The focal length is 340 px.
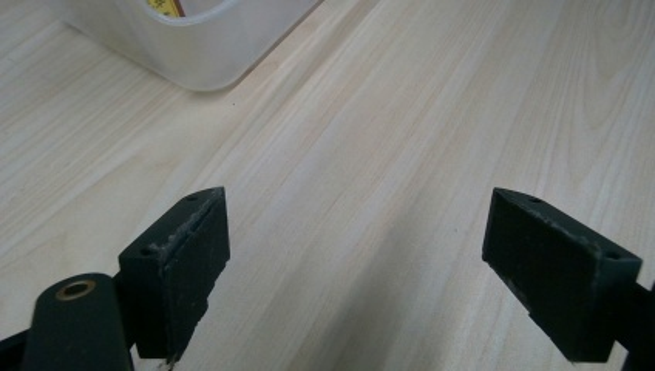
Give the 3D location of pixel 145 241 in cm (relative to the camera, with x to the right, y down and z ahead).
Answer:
(-3.7, 1.1, 6.7)

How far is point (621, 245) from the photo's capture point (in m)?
0.150

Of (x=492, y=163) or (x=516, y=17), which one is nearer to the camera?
(x=492, y=163)

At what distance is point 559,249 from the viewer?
70 millimetres

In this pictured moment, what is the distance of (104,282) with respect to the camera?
2.51 inches

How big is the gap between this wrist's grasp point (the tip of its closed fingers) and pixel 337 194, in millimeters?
43

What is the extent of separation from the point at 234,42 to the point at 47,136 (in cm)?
10.4

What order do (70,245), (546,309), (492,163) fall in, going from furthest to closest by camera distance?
(492,163)
(70,245)
(546,309)

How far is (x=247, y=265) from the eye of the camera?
0.140 meters

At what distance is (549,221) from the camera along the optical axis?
7.3 centimetres

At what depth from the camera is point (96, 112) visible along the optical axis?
172 millimetres

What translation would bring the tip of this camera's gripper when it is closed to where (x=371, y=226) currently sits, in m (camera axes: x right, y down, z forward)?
(0.010, 0.011, 0.036)

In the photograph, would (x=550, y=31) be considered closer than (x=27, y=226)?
No

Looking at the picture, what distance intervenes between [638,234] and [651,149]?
5.4cm

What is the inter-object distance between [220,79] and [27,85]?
10.6cm

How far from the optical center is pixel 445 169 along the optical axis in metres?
0.165

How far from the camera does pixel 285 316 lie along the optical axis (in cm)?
13.1

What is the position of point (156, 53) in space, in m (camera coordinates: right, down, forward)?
(-0.081, -0.063, 0.158)

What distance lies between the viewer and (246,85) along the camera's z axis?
18.4cm

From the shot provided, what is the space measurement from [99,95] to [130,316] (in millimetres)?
158

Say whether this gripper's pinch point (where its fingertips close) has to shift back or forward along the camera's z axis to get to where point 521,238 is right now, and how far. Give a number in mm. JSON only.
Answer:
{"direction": "back", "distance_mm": 32}

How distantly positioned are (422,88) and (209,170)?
0.402 feet

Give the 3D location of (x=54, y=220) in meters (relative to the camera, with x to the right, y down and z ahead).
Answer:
(-0.119, 0.015, 0.145)

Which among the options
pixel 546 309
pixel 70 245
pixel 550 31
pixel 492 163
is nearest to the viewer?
pixel 546 309

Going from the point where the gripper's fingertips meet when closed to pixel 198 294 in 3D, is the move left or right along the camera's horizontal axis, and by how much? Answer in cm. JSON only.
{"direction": "left", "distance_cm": 3.9}

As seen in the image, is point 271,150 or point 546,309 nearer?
point 546,309

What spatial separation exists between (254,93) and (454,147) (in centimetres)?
10.9
